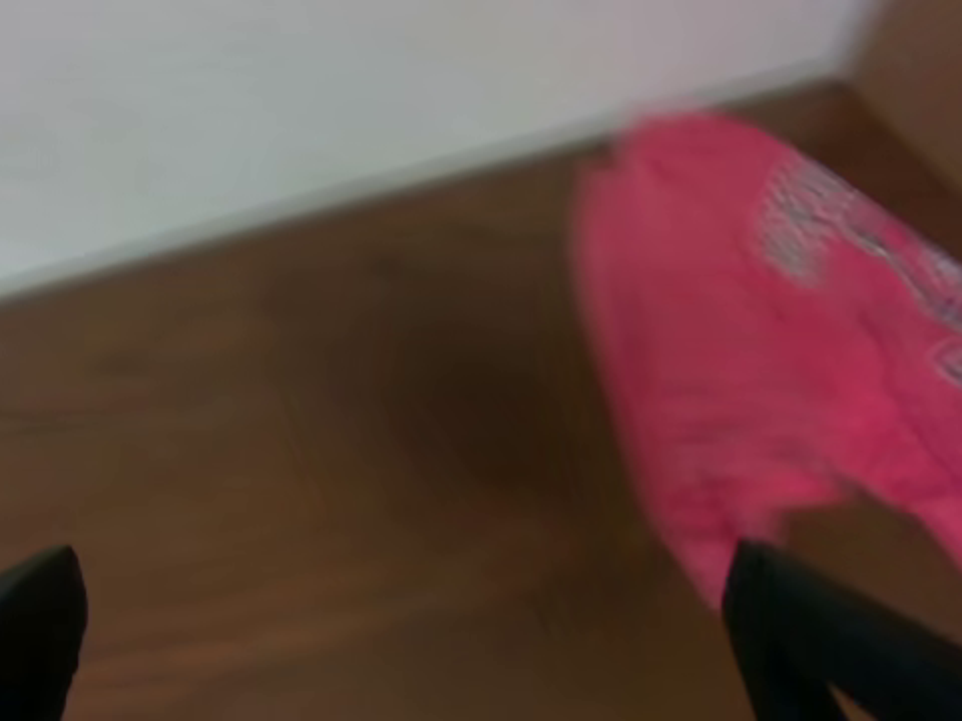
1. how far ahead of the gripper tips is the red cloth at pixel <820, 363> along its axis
About 32.2 cm along the axis.
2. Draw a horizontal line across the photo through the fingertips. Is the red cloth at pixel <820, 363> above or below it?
In the photo, the red cloth at pixel <820, 363> is above the fingertips.
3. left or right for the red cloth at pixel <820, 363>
Right, as far as I can tell.
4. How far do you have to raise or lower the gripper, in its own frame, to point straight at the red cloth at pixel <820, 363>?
The gripper should go 11.1 cm down.
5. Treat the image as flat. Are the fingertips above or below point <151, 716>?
In the image, the fingertips are above point <151, 716>.
